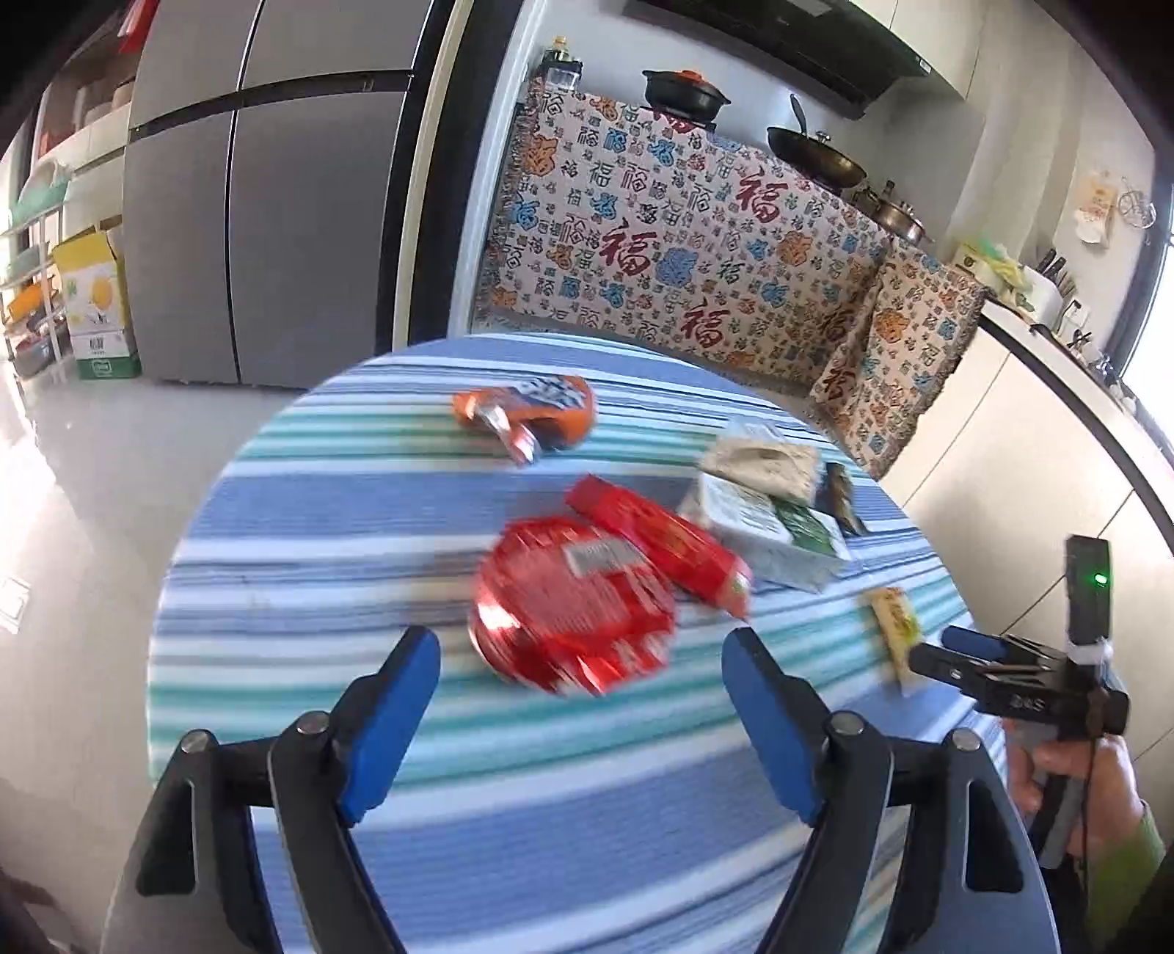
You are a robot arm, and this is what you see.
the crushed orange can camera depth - 25.8 cm
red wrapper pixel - x=657, y=544
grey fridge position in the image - x=257, y=221
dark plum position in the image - dark plum not found
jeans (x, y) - no jeans in this image
